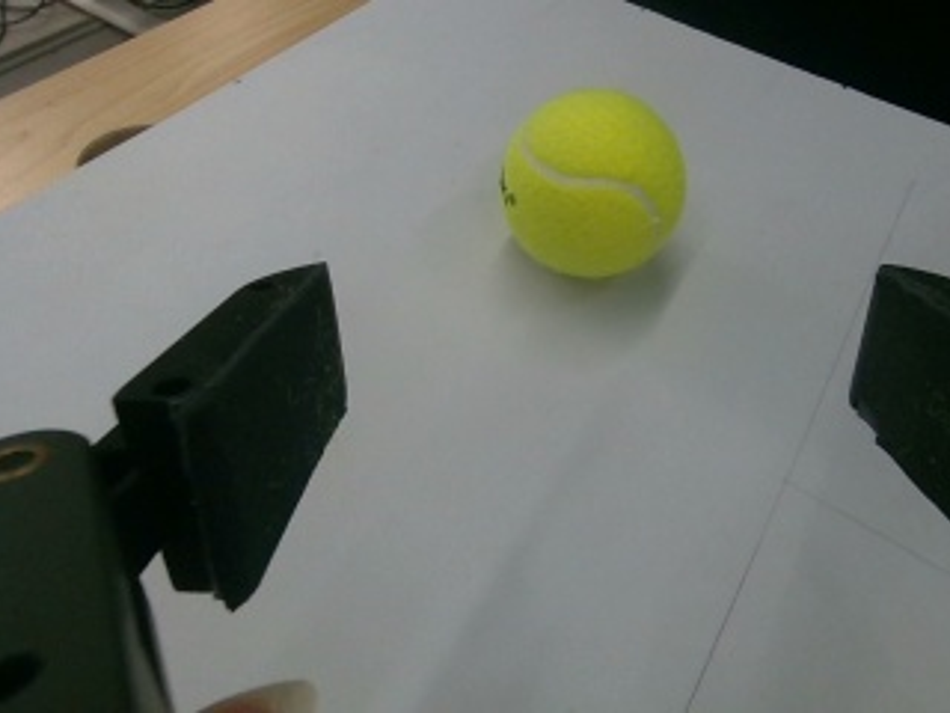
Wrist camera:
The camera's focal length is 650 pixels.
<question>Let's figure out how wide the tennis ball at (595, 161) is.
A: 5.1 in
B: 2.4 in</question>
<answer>B</answer>
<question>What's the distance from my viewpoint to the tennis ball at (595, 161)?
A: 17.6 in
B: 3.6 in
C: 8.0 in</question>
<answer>C</answer>
